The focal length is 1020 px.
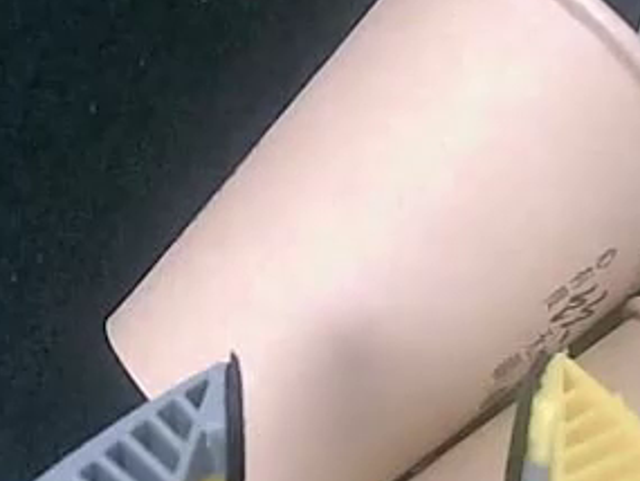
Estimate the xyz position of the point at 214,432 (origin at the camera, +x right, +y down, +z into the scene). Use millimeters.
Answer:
(-12, 22, 116)

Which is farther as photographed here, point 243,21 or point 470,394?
point 243,21

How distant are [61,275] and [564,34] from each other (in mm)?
112

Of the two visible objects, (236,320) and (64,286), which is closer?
(236,320)

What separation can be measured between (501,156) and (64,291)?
10.0cm

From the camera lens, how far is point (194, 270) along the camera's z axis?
0.543 feet

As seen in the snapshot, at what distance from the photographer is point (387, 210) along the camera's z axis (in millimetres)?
154

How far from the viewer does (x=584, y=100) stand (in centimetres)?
14.9

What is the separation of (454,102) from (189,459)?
72 millimetres

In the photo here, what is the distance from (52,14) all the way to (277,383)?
10.4 centimetres

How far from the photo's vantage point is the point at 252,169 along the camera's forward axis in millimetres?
173

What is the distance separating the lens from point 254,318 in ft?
0.515

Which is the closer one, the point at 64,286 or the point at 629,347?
the point at 629,347

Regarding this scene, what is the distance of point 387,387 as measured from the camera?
0.513 feet

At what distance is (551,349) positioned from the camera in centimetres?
16.3

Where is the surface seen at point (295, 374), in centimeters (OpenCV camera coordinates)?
(-0.4, 2.0, 15.5)

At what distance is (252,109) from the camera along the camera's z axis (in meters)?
0.215

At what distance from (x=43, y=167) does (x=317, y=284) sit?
0.269 ft

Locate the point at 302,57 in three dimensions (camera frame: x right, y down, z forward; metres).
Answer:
(-0.004, -0.039, 0.217)

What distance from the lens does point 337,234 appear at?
156 mm
